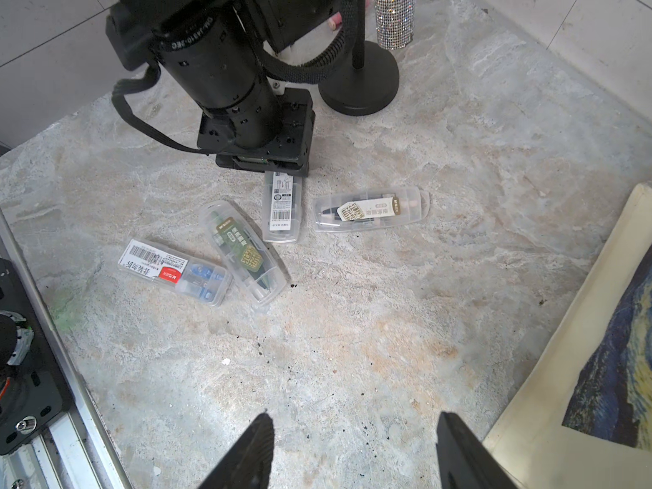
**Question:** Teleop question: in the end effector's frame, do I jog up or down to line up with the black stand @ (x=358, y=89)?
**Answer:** Up.

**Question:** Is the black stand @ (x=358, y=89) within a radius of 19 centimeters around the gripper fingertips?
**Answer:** No.

